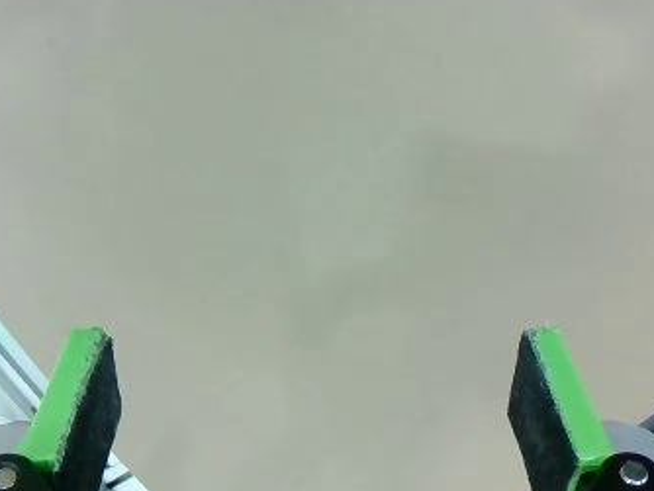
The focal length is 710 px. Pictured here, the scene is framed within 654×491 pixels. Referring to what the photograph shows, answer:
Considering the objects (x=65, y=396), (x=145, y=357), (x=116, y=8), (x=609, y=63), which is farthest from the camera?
(x=145, y=357)

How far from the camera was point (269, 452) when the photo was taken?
43.7cm

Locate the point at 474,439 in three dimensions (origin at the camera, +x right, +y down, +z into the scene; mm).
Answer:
(95, 126, 445)

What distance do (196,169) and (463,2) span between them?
6.59 inches

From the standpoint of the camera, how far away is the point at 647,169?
394 millimetres

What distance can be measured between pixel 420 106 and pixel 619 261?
159 mm

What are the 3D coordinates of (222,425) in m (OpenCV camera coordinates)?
(-0.064, 0.111, 0.428)

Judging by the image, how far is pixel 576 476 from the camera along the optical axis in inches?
3.90

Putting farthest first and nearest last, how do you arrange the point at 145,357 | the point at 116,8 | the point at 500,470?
the point at 500,470 → the point at 145,357 → the point at 116,8

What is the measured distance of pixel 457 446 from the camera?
1.462 feet

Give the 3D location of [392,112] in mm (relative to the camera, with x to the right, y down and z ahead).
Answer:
(35, -70, 373)

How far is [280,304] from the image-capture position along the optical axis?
404mm

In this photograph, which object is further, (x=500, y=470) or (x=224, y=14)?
(x=500, y=470)

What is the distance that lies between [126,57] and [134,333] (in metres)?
0.158

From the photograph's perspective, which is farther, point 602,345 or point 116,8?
point 602,345

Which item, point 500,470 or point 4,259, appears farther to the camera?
point 500,470

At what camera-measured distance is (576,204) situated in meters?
0.398

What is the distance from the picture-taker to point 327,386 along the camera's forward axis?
0.423 m

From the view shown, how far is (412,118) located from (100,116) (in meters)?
0.167

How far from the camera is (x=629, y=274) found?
1.363 ft

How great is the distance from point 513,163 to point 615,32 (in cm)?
9.6

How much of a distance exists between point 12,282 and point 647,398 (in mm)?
412

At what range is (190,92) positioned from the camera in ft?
1.187
